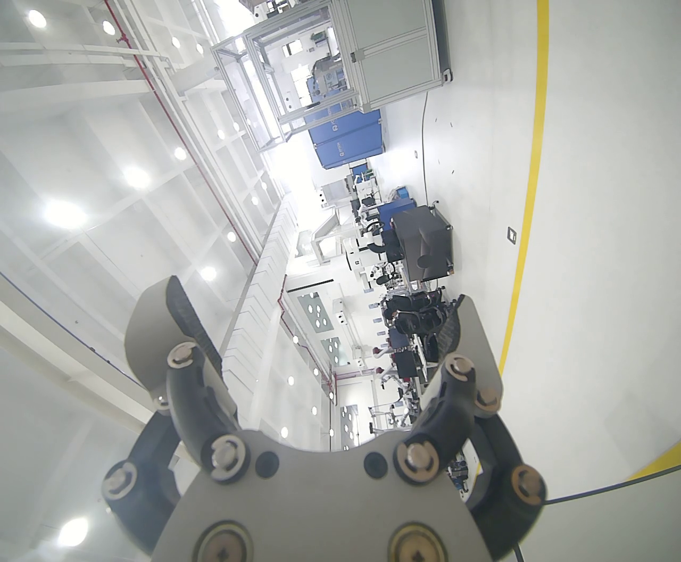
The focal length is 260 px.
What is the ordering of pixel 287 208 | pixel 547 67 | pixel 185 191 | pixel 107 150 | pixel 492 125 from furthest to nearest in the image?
1. pixel 287 208
2. pixel 185 191
3. pixel 107 150
4. pixel 492 125
5. pixel 547 67

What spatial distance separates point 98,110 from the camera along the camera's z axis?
3617mm

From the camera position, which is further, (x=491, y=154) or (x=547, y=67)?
(x=491, y=154)

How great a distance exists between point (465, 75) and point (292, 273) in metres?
5.968

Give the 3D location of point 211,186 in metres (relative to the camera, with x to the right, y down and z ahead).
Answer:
(-2.643, -2.219, 5.722)

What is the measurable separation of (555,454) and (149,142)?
270.29 inches

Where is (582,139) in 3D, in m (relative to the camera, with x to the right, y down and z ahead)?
(0.998, -0.565, 0.909)

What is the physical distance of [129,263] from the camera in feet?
12.337

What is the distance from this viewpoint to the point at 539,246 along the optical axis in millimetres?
1411

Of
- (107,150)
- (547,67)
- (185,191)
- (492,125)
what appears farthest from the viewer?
(185,191)

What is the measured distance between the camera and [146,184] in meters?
4.199

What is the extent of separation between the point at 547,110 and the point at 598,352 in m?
1.117

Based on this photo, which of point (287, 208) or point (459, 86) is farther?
point (287, 208)

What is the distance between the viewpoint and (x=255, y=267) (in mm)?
6547

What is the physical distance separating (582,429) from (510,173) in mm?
1527

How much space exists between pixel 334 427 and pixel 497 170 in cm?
791.5

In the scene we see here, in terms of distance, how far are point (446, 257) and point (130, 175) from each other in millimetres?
4986

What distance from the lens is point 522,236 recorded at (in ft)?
5.159

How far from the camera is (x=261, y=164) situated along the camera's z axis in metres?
7.356

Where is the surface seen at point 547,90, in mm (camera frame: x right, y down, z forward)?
(964, -849, 1018)

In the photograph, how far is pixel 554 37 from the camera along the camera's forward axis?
34.51 inches

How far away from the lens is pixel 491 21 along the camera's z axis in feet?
4.012

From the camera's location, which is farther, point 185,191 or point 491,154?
point 185,191
